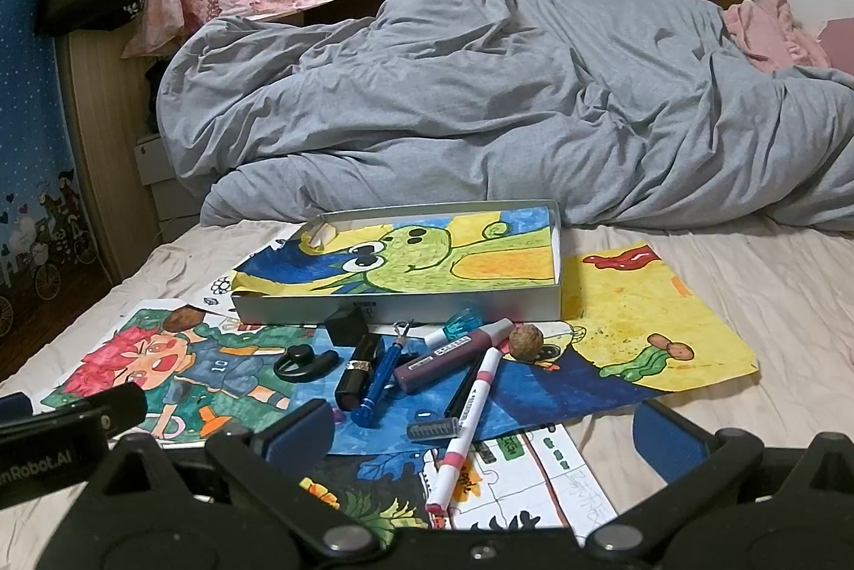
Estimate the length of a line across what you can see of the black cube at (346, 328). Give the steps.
Physical size ≈ 3.7 cm
Endpoints: (328, 334), (367, 323)
Size in the image = √((367 - 328)² + (334 - 323)²) = 41 px
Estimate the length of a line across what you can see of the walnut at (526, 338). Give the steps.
Physical size ≈ 3.0 cm
Endpoints: (526, 323), (526, 362)
Size in the image = 362 - 323 = 39 px
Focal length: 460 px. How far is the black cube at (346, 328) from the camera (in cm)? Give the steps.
Distance from the camera = focal length × physical size / size in the image = 460 × 3.7 / 41 = 41.5 cm
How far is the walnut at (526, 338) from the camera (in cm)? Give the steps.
Distance from the camera = focal length × physical size / size in the image = 460 × 3.0 / 39 = 35.4 cm
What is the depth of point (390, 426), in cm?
31.0
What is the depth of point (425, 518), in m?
0.238
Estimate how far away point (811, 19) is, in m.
0.824
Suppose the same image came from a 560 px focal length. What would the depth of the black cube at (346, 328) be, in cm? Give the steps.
Distance from the camera = focal length × physical size / size in the image = 560 × 3.7 / 41 = 50.5 cm
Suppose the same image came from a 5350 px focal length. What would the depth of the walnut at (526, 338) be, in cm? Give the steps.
Distance from the camera = focal length × physical size / size in the image = 5350 × 3.0 / 39 = 411.5 cm
